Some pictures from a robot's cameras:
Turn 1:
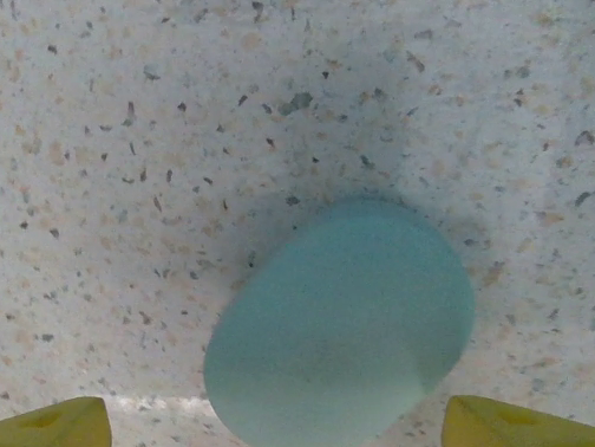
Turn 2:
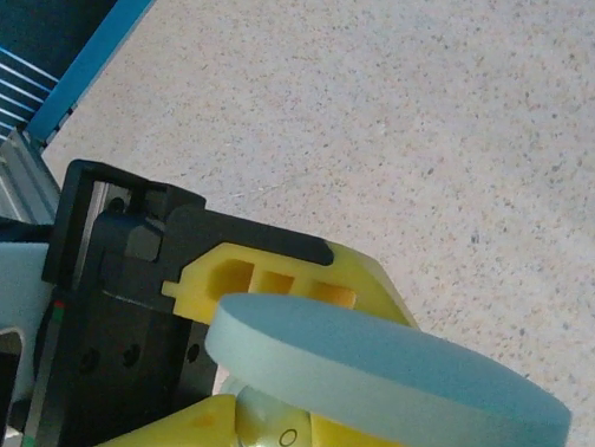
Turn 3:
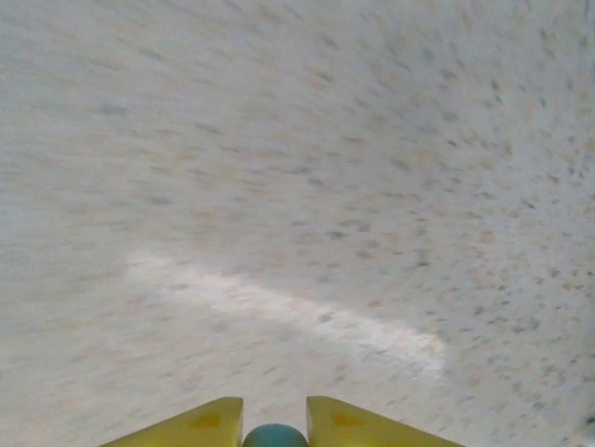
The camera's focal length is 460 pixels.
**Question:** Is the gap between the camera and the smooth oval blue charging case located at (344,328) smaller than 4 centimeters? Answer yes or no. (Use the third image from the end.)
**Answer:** no

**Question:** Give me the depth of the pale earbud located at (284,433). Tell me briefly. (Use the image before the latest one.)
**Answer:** Somewhere near 8.5 centimeters.

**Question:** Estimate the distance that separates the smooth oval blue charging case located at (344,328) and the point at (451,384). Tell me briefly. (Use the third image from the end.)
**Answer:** Roughly 4.2 centimeters in a straight line.

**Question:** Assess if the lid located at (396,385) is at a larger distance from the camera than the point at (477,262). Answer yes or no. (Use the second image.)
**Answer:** no

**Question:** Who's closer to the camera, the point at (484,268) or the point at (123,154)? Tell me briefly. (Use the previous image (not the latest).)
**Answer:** the point at (484,268)

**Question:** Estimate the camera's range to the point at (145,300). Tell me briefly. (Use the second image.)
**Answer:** Its depth is about 11.9 centimeters.

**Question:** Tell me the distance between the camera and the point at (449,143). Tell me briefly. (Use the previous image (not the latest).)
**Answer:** Its depth is about 37.5 centimeters.

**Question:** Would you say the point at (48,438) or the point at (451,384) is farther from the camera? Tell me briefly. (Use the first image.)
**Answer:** The point at (451,384) is more distant.

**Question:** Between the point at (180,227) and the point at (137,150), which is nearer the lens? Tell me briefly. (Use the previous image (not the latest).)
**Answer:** Should be the point at (180,227).

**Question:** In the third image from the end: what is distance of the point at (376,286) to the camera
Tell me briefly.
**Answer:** Roughly 9.0 centimeters from the viewpoint.

